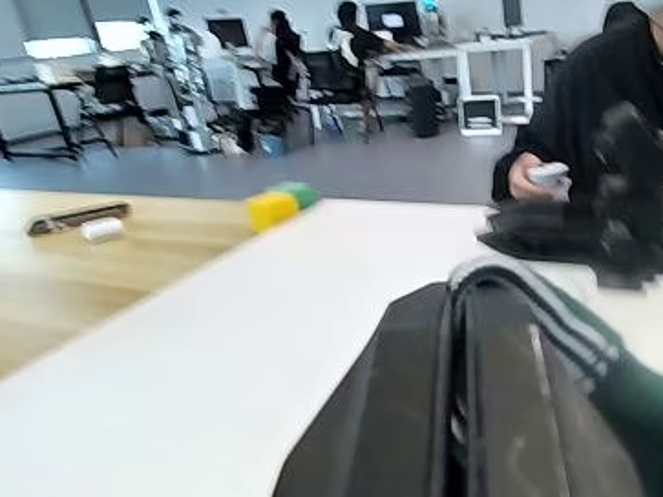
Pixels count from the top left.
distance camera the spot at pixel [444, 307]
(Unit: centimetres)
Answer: 8.0
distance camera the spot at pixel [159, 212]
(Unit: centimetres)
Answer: 92.4
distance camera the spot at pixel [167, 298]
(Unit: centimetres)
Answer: 60.7
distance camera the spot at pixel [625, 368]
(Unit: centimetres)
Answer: 12.1
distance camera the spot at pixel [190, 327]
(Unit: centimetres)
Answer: 54.1
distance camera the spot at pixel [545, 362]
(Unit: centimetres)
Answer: 6.5
